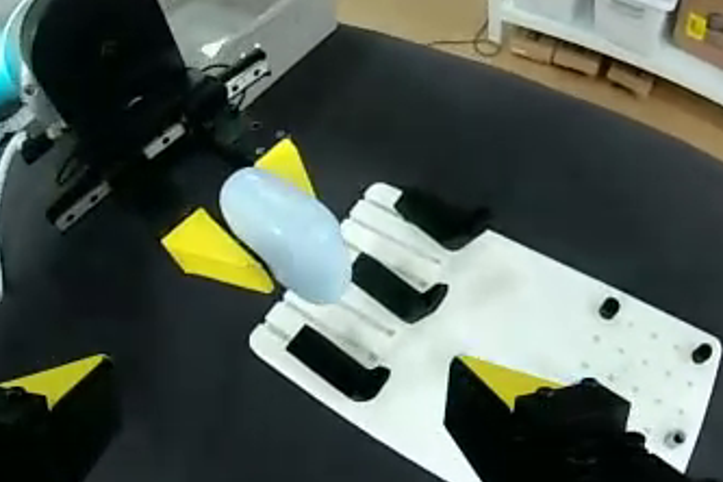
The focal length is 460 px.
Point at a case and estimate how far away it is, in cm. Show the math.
Location: (281, 235)
Edge pixels: (235, 174), (347, 292)
Apparent span = sqrt((347 - 235)^2 + (292 - 174)^2) = 163 px
Actual span ≈ 5.7 cm
Depth = focal length * actual span / apparent span = 460 * 5.7 / 163 = 16.1 cm
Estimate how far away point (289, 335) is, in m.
0.293
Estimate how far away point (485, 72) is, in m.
0.413
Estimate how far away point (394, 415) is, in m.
0.244
